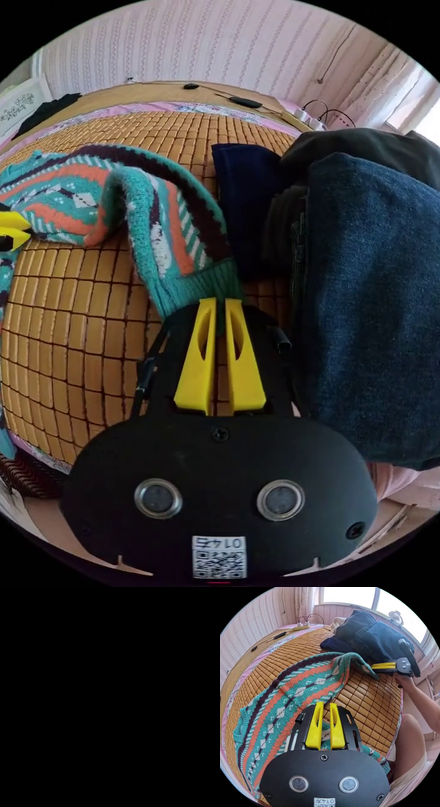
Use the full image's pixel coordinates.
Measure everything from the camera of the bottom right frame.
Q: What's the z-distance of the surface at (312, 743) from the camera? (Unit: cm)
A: ~5.7 cm
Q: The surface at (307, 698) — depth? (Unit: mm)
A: ~191 mm
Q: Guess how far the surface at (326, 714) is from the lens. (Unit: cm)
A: ~19.1 cm
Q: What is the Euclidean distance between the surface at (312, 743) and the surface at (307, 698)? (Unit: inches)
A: ~5.8 in
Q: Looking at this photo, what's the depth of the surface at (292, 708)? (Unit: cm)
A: ~17.7 cm
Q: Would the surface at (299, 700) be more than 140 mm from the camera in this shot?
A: Yes
